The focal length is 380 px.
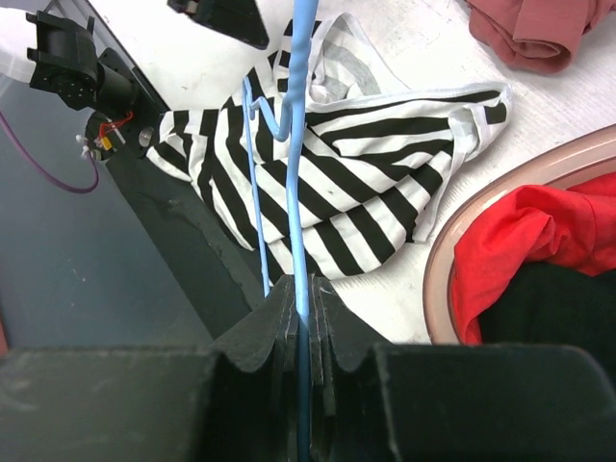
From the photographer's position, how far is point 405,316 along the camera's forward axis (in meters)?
0.391

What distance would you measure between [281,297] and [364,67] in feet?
1.292

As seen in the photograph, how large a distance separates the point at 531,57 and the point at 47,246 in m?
0.702

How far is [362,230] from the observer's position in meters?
0.376

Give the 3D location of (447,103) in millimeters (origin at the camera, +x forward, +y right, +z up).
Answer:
(385, 144, 129)

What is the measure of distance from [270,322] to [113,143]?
0.579 m

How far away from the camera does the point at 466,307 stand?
10.97 inches

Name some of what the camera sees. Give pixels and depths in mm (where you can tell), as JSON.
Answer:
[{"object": "red cloth", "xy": [525, 236], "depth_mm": 262}, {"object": "thin light-blue hanger", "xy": [299, 144]}, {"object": "black garment", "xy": [563, 313], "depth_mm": 269}]

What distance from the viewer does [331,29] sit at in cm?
46.0

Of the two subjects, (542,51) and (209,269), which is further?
(209,269)

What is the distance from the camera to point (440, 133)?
0.382 meters

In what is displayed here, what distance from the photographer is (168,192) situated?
0.524 m

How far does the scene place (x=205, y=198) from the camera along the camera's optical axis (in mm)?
461

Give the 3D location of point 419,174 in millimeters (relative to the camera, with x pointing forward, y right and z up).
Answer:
(371, 111, 54)

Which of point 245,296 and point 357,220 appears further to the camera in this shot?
point 245,296

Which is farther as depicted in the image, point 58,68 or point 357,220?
point 58,68

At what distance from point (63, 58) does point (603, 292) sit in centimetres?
57.7

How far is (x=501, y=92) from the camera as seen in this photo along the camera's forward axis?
357 mm
